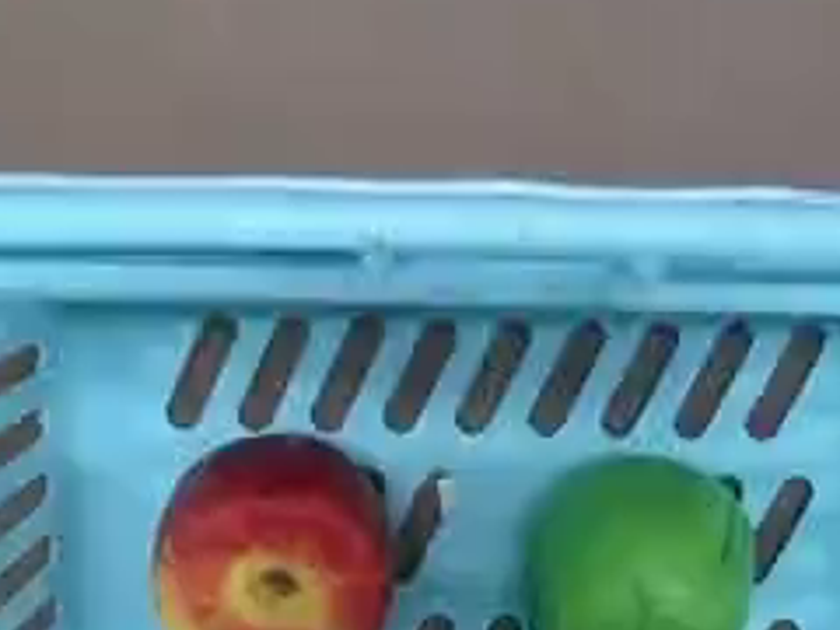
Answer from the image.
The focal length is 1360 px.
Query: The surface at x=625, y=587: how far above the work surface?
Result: 6.7 cm
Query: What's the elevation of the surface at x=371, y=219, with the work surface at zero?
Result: 17.6 cm
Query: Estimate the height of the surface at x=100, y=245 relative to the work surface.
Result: 17.6 cm
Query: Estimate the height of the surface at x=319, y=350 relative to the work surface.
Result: 0.0 cm
